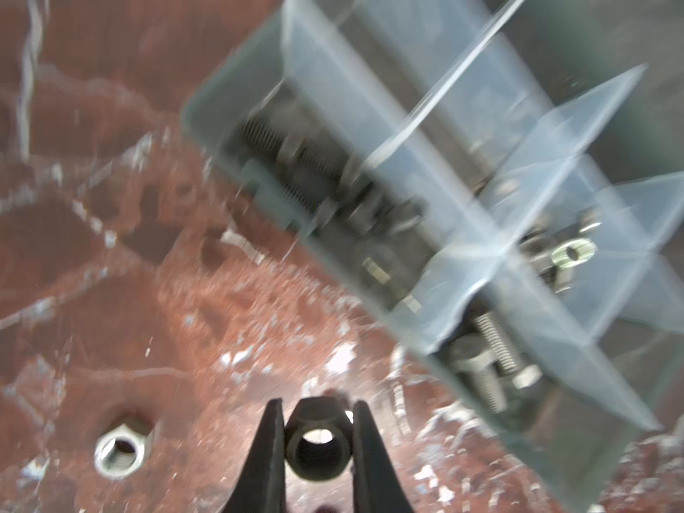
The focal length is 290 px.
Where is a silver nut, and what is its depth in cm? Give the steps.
Pixel: (122, 446)
Opposite edges: (110, 430), (137, 469)
Apparent size = sqrt((137 - 110)^2 + (469 - 430)^2) = 47 px
Physical size: about 2.5 cm
Distance = focal length * physical size / apparent size = 290 * 2.5 / 47 = 15.4 cm
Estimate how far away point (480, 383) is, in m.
0.189
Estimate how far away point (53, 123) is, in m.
0.151
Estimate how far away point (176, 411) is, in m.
0.167
